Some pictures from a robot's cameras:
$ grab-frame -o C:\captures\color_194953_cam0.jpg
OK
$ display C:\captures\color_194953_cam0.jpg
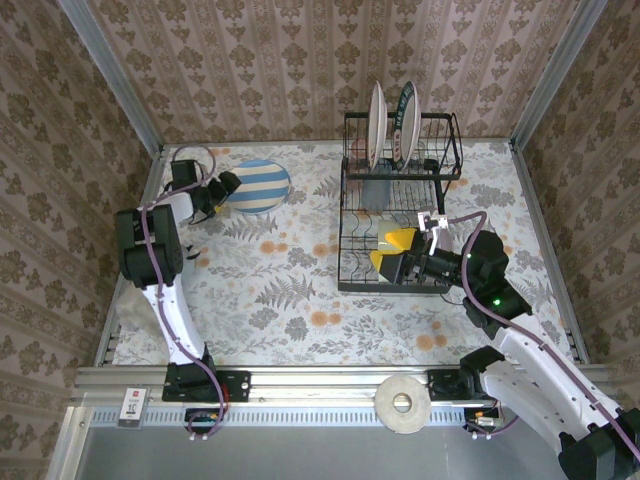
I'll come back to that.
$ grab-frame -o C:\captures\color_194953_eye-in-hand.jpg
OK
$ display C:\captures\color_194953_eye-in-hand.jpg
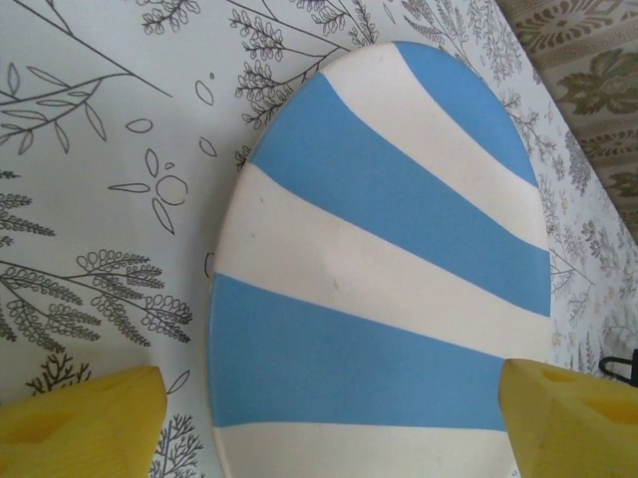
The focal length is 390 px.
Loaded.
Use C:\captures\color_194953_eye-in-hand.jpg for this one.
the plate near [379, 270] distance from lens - 14.0 centimeters
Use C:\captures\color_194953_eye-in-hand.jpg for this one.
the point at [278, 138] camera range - 11.1 centimeters
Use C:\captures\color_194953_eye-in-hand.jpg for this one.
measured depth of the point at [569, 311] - 28.2 centimeters
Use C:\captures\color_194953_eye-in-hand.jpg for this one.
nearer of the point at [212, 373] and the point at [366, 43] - the point at [212, 373]
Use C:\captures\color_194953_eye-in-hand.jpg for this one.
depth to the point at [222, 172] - 11.2 centimeters
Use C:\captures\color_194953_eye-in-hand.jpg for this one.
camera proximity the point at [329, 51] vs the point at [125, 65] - the point at [125, 65]
